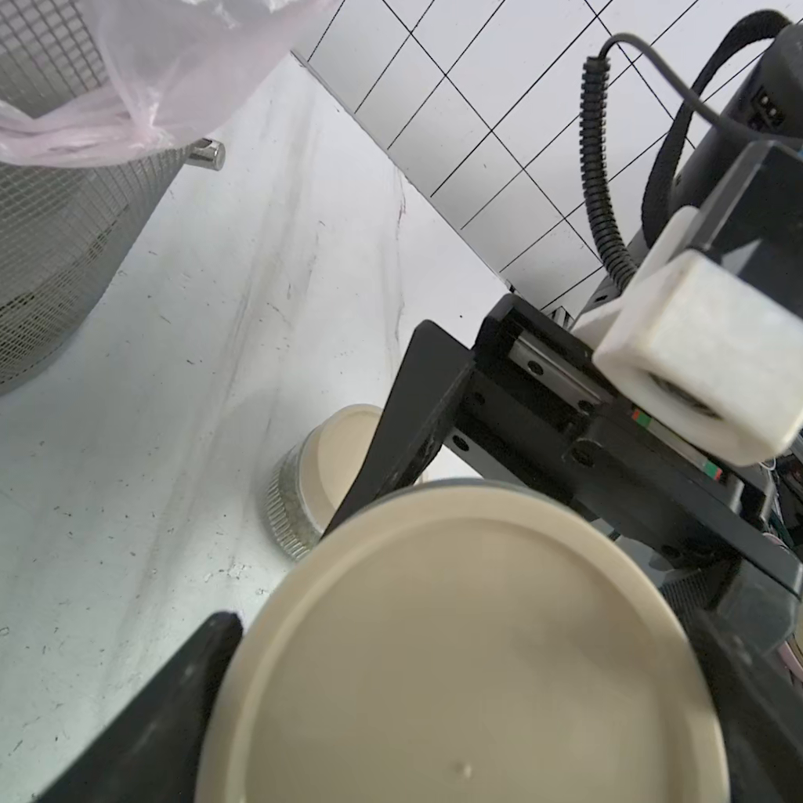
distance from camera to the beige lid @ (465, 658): 8.6 centimetres.
